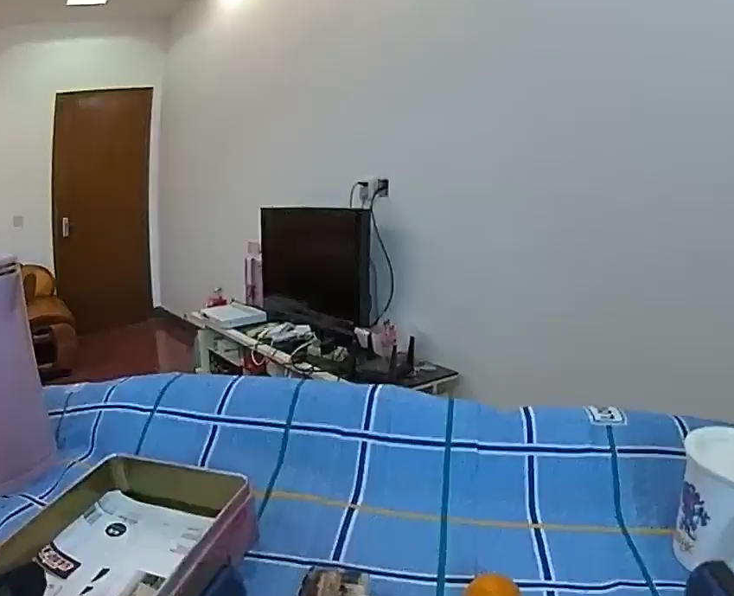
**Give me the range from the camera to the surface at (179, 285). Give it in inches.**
Its depth is about 158.2 inches.

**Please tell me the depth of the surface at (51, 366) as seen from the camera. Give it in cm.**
Estimated at 312.2 centimetres.

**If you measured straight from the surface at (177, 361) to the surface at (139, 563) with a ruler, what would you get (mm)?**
I get 3319 millimetres.

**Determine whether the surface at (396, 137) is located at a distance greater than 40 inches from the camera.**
Yes

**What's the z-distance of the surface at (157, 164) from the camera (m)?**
It's 4.325 metres away.

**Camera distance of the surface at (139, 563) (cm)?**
Maybe 34.1 centimetres.

